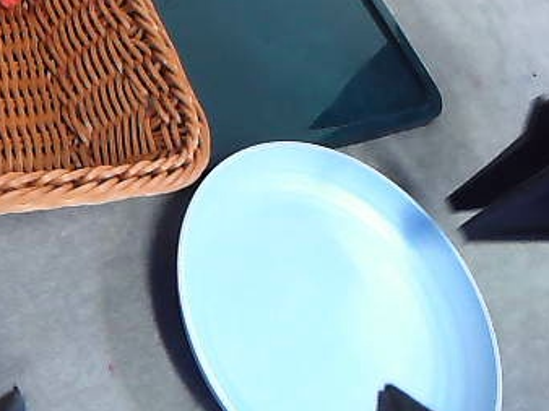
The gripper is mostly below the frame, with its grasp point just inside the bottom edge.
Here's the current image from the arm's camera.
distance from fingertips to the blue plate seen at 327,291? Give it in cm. approx. 29.4cm
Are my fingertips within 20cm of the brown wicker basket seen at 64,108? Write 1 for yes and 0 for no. 0
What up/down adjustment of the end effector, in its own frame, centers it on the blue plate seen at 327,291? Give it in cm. 10.3cm down
